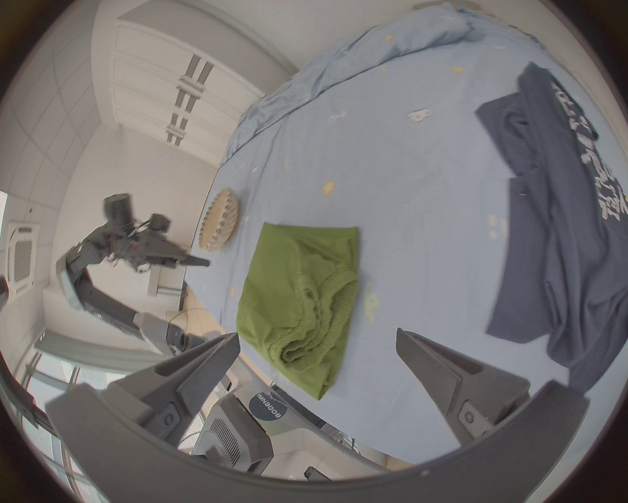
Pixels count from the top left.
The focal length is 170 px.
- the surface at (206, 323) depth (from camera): 209 centimeters.
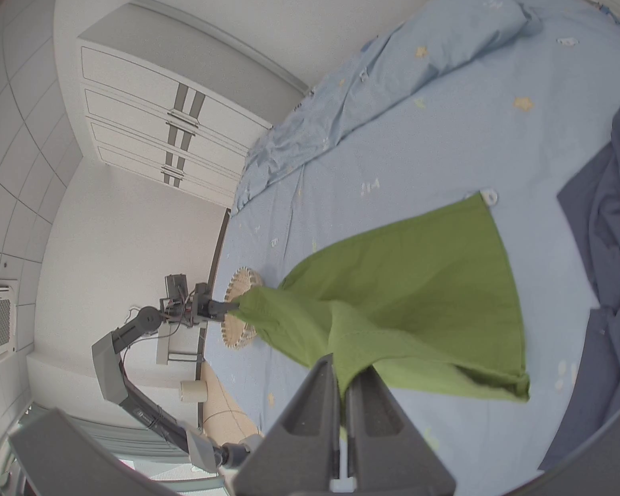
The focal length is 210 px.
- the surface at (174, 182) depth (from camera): 209 centimeters.
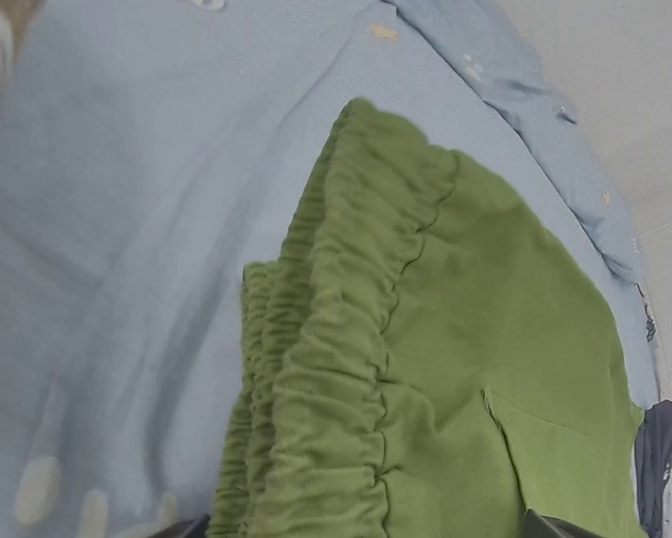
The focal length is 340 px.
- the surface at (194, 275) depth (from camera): 10 centimeters.
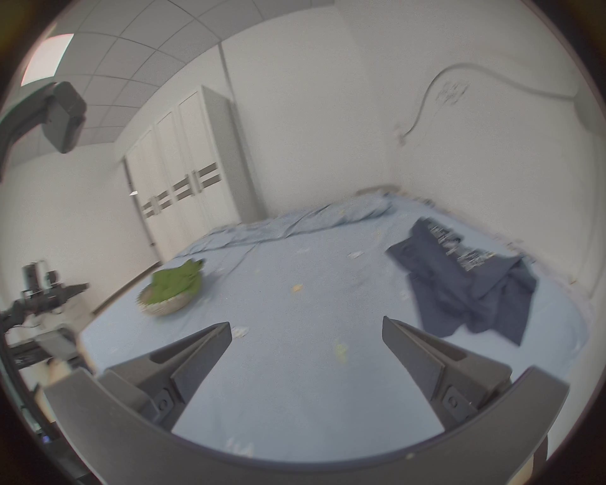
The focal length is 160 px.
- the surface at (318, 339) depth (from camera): 29 centimeters.
